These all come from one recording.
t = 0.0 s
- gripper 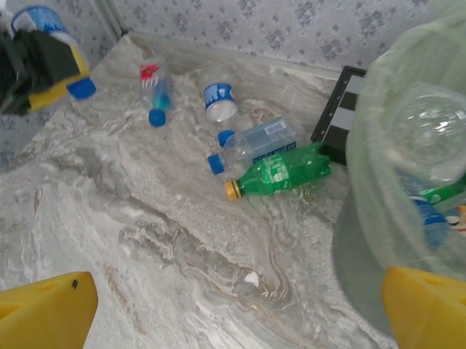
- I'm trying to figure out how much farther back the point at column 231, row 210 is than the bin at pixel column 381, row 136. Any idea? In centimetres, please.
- about 29.5 cm
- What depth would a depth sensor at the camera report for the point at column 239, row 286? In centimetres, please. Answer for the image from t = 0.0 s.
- about 41.0 cm
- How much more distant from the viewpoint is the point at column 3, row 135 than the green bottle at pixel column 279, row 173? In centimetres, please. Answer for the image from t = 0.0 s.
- about 17.9 cm
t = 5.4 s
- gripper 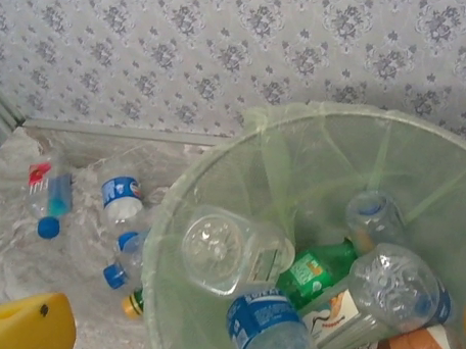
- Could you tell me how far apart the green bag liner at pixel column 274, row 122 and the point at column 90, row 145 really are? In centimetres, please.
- about 56.4 cm
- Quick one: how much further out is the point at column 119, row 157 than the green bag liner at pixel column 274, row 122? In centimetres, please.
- about 43.0 cm
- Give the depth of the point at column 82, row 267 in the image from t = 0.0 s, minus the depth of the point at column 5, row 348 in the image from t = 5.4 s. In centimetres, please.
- 37.5 cm
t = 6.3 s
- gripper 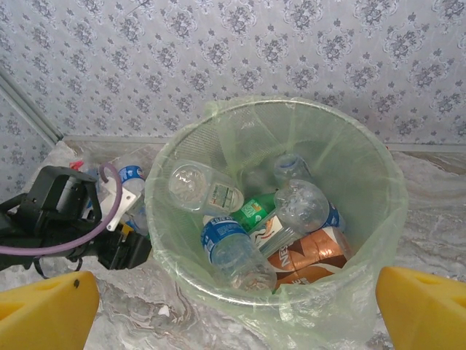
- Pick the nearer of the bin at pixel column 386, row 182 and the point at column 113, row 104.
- the bin at pixel column 386, row 182
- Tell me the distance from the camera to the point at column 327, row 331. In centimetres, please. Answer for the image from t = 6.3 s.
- about 22.0 cm
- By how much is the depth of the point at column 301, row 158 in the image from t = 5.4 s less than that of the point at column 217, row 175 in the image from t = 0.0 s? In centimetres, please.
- 14.4 cm
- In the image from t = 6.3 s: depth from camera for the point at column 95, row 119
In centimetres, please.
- about 83.2 cm
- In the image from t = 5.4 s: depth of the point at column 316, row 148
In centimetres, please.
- about 34.9 cm
